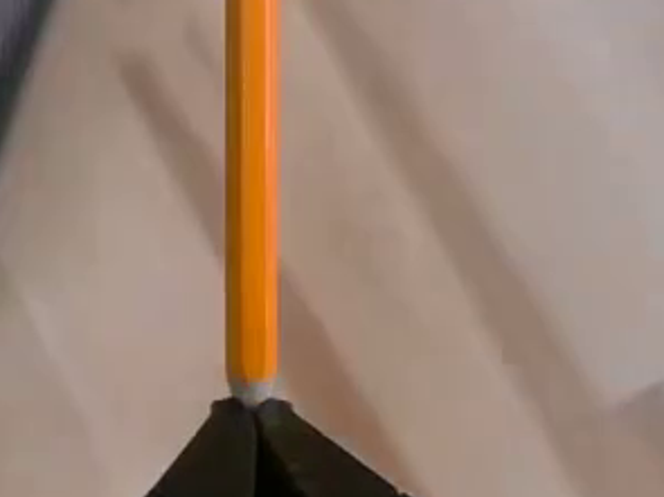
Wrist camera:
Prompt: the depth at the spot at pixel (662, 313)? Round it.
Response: Approximately 7 in

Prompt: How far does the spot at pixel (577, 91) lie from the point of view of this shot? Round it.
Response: Approximately 7 in

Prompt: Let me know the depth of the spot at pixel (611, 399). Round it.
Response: Approximately 6 in

